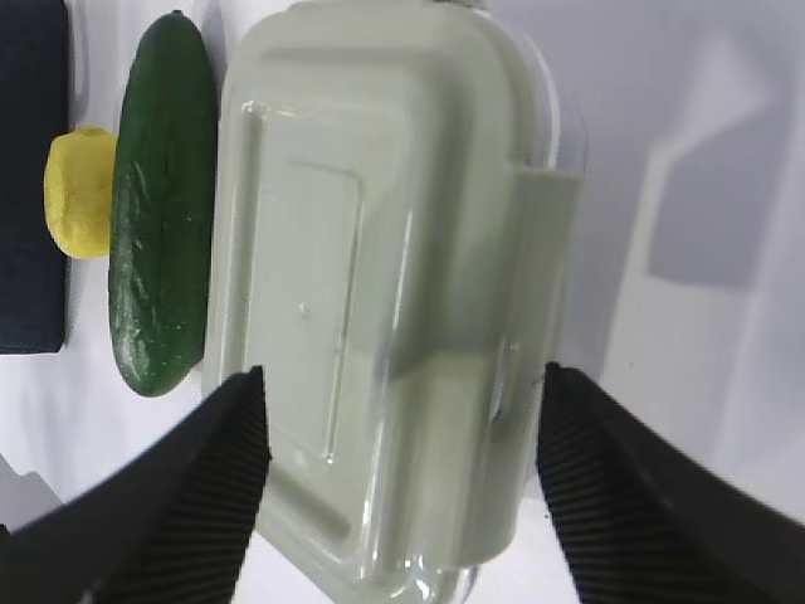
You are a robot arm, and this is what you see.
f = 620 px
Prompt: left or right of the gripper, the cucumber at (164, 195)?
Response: Left for the cucumber at (164, 195).

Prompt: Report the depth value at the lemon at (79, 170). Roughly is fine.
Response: It's 31 centimeters away.

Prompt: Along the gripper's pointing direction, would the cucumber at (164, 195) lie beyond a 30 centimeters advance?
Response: No

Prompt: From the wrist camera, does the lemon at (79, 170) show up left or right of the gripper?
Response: Confirmed: left.

